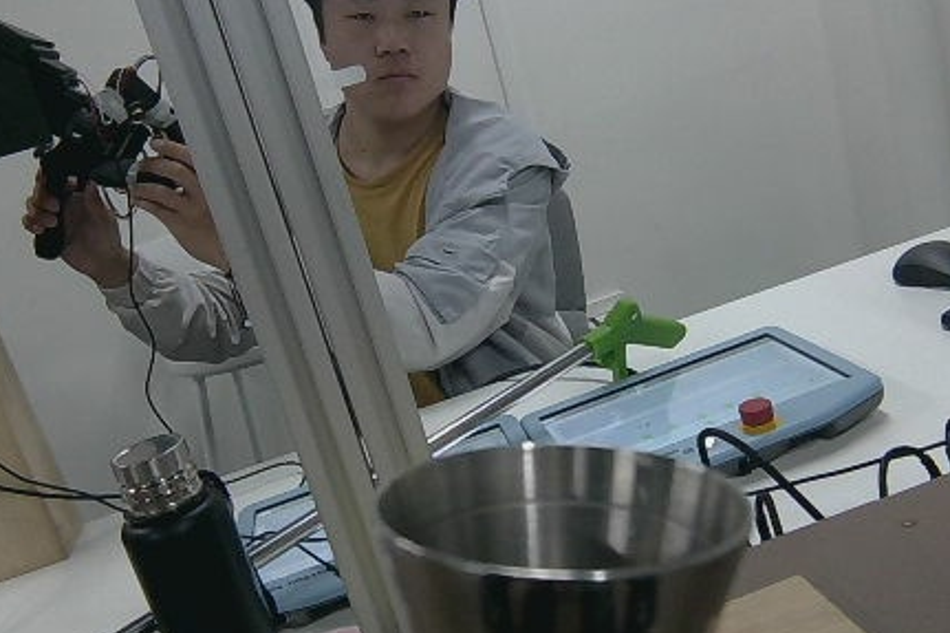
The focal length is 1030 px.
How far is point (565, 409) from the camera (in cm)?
104.8
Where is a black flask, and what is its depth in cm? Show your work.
Location: (181, 539)
Edge pixels: (149, 601), (247, 562)
Span in pixels = sqrt((247 - 149)**2 + (601 - 562)**2) = 105 px
Actual span ~ 6.6 cm
Depth = focal length * actual span / span in pixels = 1030 * 6.6 / 105 = 64.7 cm
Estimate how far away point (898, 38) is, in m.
2.260
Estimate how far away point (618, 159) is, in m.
2.541
